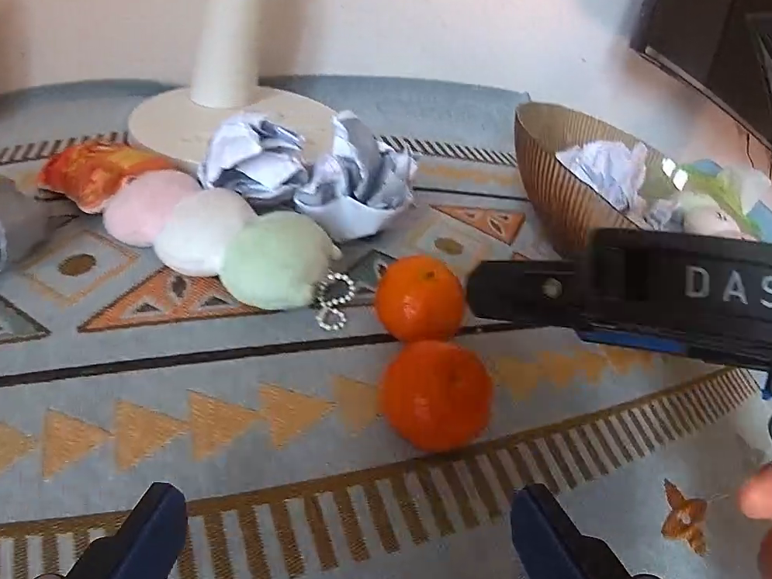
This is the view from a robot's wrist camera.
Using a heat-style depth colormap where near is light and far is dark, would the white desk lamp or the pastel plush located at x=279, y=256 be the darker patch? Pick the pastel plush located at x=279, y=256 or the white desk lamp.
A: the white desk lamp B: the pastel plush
A: the white desk lamp
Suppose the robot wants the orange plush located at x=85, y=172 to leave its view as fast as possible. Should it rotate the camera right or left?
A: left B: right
B: right
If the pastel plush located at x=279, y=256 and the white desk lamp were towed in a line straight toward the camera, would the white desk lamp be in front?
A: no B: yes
A: no
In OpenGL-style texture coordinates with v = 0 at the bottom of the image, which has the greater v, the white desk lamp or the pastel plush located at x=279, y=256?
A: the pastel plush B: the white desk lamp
B: the white desk lamp
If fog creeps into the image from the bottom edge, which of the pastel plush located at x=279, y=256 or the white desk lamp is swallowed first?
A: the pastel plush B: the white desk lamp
A: the pastel plush
